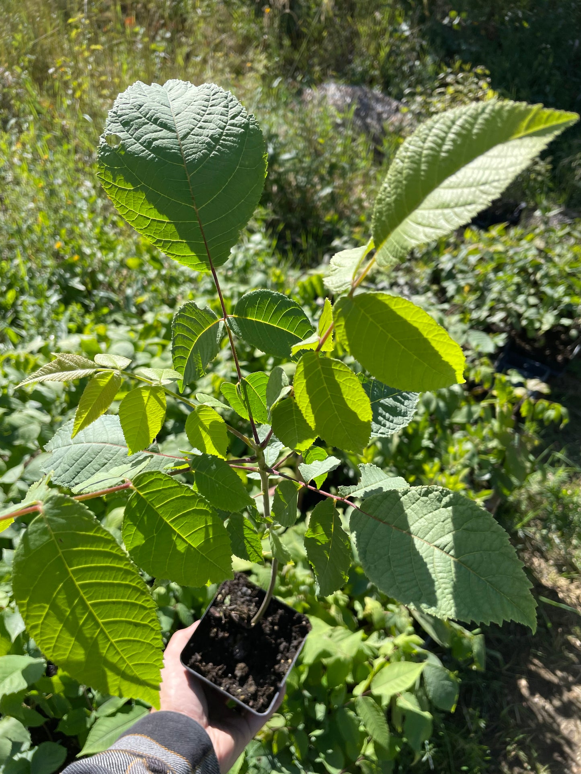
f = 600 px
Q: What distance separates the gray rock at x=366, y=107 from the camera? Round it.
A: The depth is 3.6m.
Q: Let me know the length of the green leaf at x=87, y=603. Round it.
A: Estimated 0.2m.
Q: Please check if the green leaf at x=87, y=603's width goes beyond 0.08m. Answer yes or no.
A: Yes
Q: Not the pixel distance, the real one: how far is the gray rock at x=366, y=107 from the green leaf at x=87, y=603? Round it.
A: I'd say 3.6m.
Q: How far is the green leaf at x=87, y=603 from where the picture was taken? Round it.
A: Looks like 0.5m.
